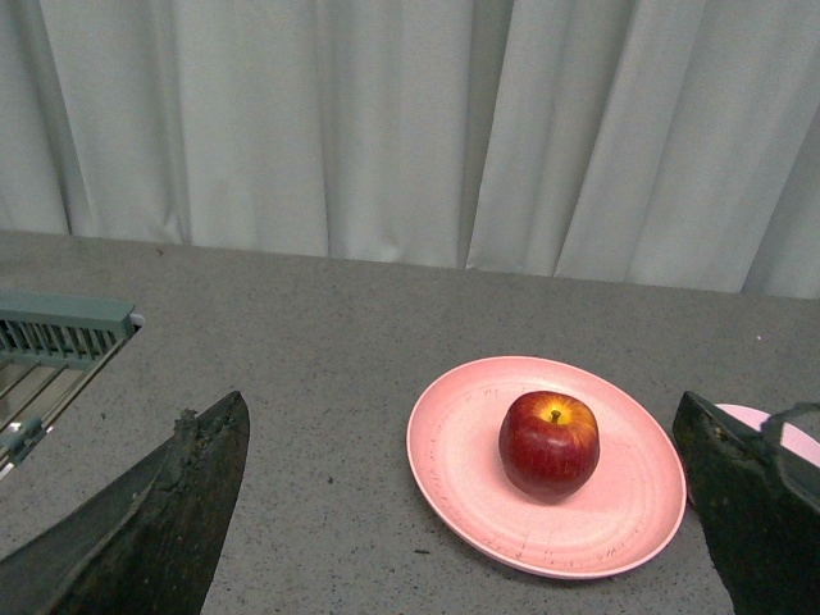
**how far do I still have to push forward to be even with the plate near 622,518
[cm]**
18.8 centimetres from the fingertips.

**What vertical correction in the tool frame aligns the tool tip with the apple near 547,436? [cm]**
The TCP, moving up or down in gripper coordinates to center on the apple near 547,436, needs to go 19.9 centimetres down.

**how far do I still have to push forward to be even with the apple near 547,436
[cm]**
20.2 centimetres from the fingertips.

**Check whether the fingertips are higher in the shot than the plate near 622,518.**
Yes.

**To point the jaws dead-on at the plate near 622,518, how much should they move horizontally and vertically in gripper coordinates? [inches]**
To center the plate near 622,518 on the tool axis, the gripper moves 6.2 inches right and 10.7 inches down.

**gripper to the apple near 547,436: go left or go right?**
That's right.

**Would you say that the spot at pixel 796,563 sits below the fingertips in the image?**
Yes.

